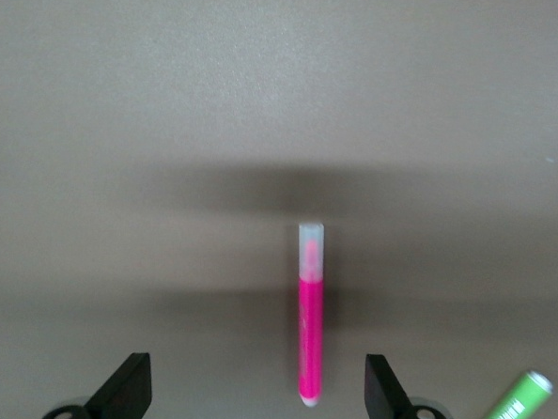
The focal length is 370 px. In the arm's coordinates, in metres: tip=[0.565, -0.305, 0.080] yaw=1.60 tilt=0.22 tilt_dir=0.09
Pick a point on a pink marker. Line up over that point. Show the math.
Pink marker: pixel (311, 232)
Where the gripper would land: (264, 281)
Offset right in the image ≈ 0.031 m
Offset up in the image ≈ 0.034 m
Image right, in the arm's axes = (cos(yaw), sin(yaw)) = (cos(1.60), sin(1.60)) = (-0.029, 1.000)
Image up, in the arm's axes = (-sin(yaw), cos(yaw)) = (-1.000, -0.029)
Move = offset right * image right + offset up * image up = 0.031 * (-0.029, 1.000) + 0.034 * (-1.000, -0.029) = (-0.035, 0.030) m
Goal = tip + move = (0.565, -0.305) + (-0.035, 0.030) = (0.530, -0.275) m
Distance to move = sqrt((-0.035)^2 + 0.030^2) = 0.046 m
Lined up already (within 0.02 m)? 0.046 >= 0.02, so no
